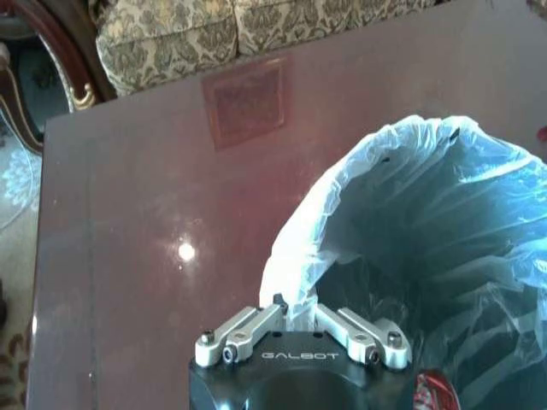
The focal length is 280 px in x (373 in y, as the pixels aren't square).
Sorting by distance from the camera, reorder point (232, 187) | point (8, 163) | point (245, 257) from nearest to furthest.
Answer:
point (245, 257) → point (232, 187) → point (8, 163)

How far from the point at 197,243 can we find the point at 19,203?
1.176m

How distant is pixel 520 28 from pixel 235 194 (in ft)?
3.488

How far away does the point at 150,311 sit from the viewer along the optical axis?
0.468 m

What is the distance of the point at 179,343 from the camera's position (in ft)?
1.451

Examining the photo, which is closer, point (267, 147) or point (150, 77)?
point (267, 147)

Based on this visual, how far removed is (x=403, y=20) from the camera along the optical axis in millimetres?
961

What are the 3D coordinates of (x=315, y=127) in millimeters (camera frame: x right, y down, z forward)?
(96, -148, 694)

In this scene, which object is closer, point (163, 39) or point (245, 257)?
point (245, 257)

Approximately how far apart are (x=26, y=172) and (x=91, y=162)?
3.135 ft

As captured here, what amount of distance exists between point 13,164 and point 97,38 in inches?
27.87

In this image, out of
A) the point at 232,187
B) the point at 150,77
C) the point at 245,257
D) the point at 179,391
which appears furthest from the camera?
the point at 150,77

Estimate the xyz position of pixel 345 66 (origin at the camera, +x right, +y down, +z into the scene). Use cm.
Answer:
(20.3, -31.3, 82.4)

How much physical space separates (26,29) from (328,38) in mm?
1003

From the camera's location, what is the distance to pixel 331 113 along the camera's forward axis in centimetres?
72.2

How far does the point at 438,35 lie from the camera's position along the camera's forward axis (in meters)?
0.917

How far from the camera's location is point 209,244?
1.744ft

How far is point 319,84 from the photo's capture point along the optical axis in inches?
30.69

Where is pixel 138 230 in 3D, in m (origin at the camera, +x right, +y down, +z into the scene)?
(-0.276, 0.035, 0.549)

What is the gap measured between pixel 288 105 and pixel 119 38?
2.323 feet

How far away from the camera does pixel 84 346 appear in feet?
1.450

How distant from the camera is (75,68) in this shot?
102.8cm

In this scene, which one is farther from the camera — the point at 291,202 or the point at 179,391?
the point at 291,202
